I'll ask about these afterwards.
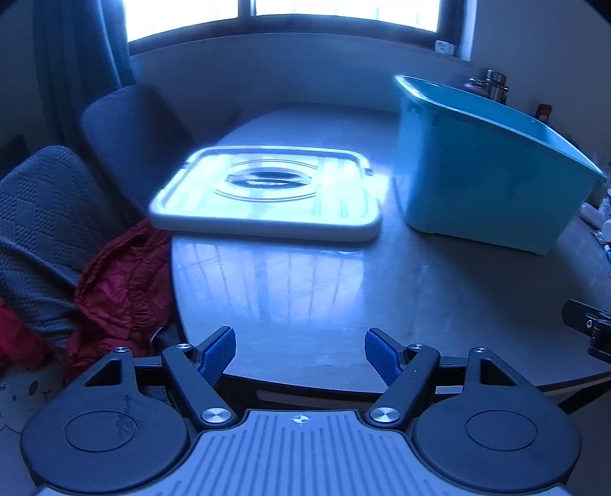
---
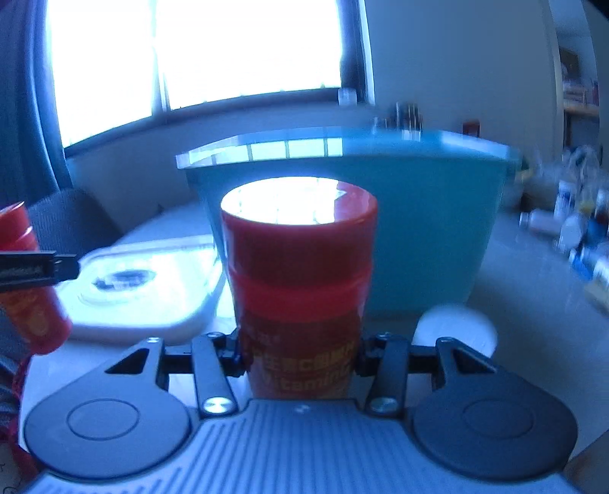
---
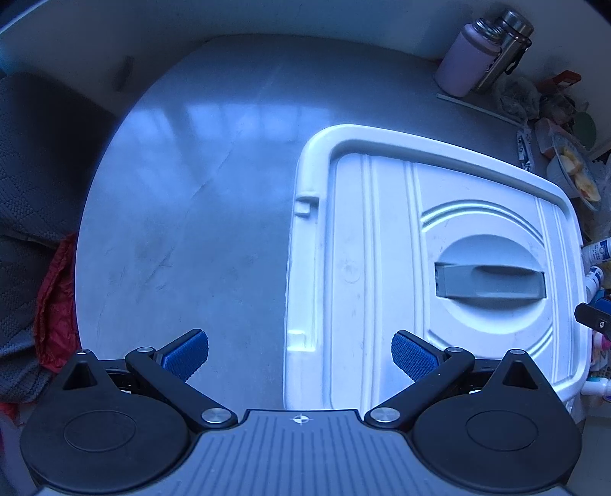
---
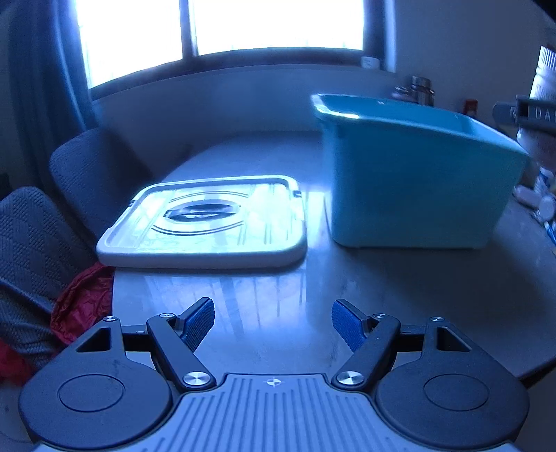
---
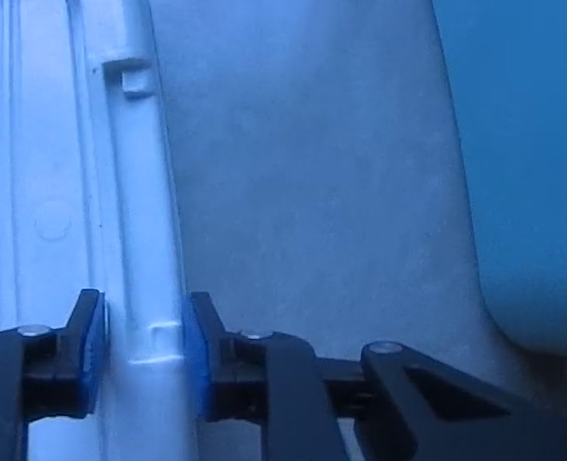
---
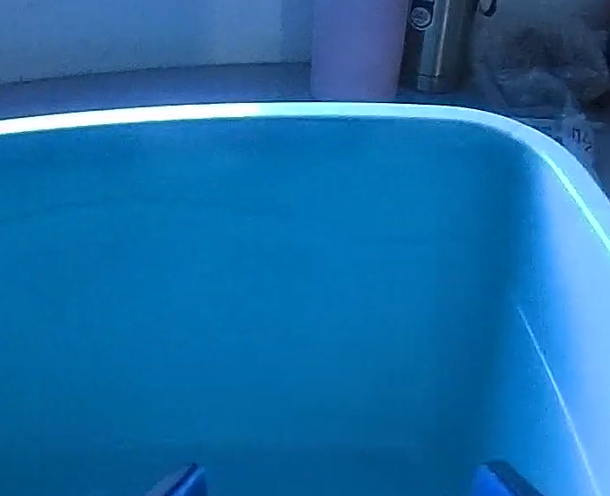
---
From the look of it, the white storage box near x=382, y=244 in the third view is 7.3 inches from the camera.
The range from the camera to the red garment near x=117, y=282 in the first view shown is 21.4 inches.
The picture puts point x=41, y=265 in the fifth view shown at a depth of 5.6 inches.
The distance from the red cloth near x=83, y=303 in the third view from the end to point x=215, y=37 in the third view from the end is 39.5 inches.
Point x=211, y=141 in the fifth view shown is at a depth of 8.1 inches.
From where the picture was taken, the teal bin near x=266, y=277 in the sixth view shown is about 9.5 inches away.
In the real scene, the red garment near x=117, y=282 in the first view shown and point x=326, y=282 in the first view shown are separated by 19.9 inches, point to point.
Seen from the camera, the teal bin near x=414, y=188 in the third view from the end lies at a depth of 10.3 inches.
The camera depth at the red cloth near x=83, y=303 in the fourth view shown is 20.2 inches.
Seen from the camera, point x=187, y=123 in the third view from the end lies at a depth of 32.4 inches.
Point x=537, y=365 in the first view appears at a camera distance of 8.5 inches.
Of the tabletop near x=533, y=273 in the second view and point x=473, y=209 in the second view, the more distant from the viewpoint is the tabletop near x=533, y=273 in the second view.
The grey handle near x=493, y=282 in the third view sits 7.3 inches from the camera.
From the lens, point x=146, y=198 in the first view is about 27.0 inches away.
